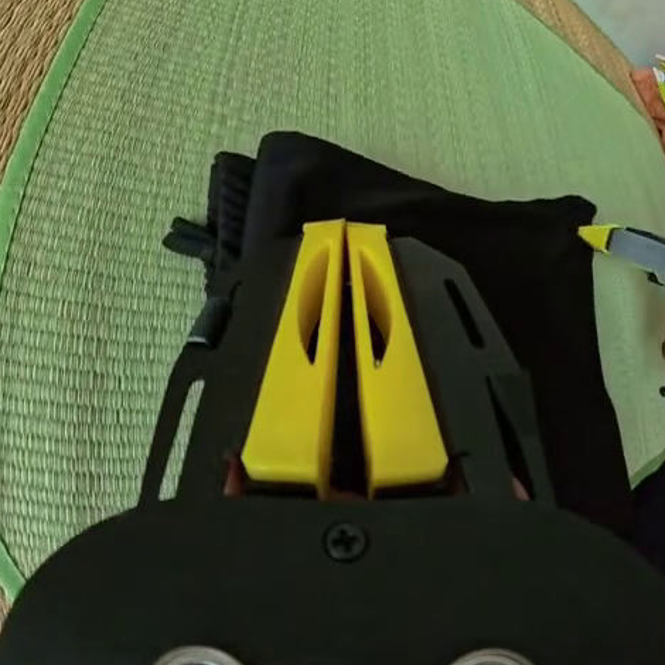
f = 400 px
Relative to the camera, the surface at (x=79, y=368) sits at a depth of 27 centimeters.
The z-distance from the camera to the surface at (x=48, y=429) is 25 centimeters.
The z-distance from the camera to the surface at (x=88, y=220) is 28 centimeters.
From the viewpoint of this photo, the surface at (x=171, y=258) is 31 centimeters away.
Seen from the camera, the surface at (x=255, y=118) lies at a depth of 36 centimeters.
